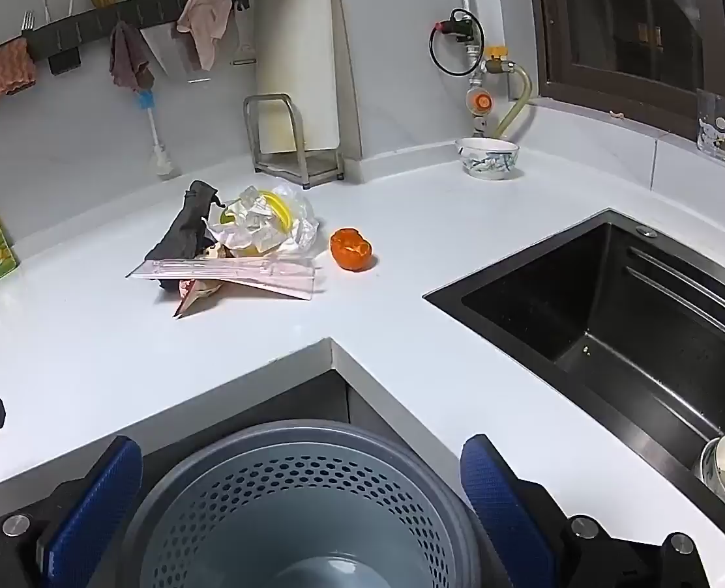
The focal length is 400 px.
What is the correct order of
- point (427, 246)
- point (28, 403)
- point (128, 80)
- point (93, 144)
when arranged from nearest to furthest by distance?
point (28, 403), point (427, 246), point (128, 80), point (93, 144)

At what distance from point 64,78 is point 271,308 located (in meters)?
0.632

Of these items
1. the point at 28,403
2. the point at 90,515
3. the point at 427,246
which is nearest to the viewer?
the point at 90,515

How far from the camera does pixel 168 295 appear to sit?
40.0 centimetres

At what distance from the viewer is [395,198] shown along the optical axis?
0.600 metres

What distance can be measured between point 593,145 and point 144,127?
83.1 centimetres

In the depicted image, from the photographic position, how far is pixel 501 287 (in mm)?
396

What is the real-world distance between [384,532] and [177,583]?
0.684 ft

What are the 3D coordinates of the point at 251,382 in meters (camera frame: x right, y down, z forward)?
(-0.085, 0.068, 0.297)

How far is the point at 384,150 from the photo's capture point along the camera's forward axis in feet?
2.260

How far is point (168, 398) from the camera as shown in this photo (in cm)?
26.8

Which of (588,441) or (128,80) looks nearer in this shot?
(588,441)

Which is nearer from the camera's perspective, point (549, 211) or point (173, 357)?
point (173, 357)

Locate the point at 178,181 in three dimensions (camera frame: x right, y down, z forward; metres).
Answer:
(-0.363, -0.238, 0.731)

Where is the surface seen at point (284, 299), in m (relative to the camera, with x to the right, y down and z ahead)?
(-0.074, 0.005, 0.377)

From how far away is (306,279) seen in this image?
1.307ft

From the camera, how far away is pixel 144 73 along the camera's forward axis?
0.550 meters

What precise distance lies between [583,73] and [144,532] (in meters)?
1.030

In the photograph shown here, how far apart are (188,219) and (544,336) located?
0.459m

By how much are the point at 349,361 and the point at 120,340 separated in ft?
0.737

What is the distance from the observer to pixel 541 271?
43.8 cm

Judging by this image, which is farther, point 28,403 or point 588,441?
point 28,403

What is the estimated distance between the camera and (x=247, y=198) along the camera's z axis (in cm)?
39.9
